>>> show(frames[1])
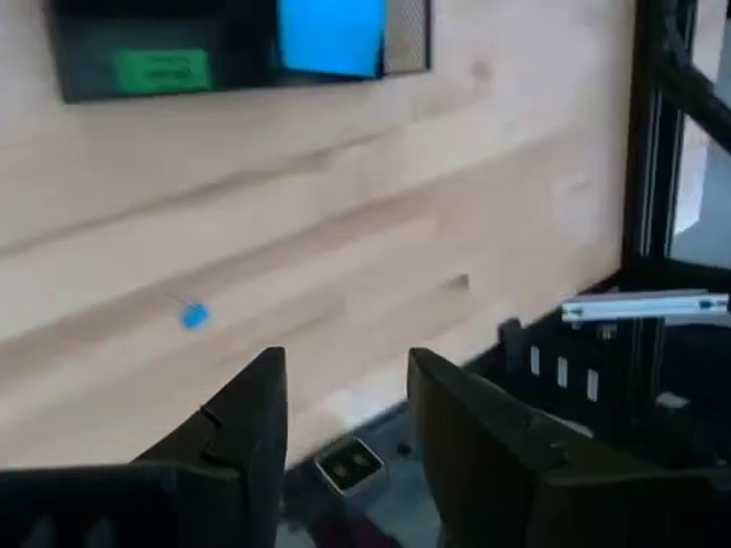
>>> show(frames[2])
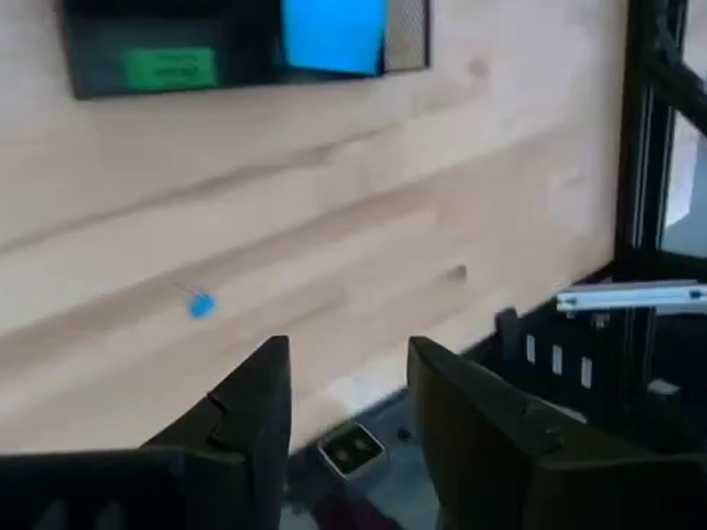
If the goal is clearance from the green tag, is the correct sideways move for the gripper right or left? Right.
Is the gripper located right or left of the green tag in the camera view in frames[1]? Right.
